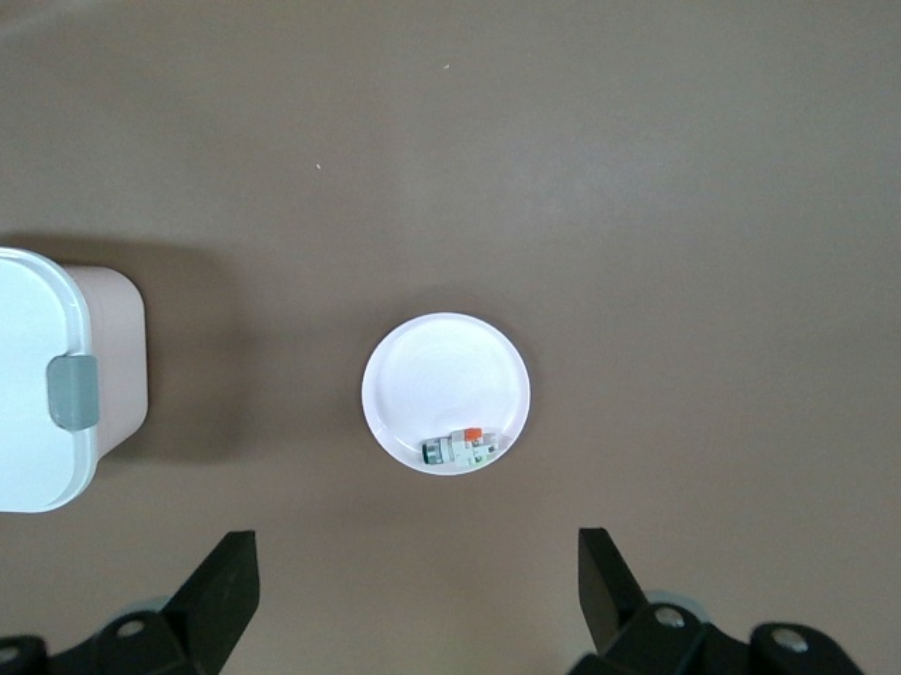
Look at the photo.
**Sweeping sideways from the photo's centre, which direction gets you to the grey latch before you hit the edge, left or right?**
left

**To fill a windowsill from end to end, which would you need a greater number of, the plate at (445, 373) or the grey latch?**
the grey latch

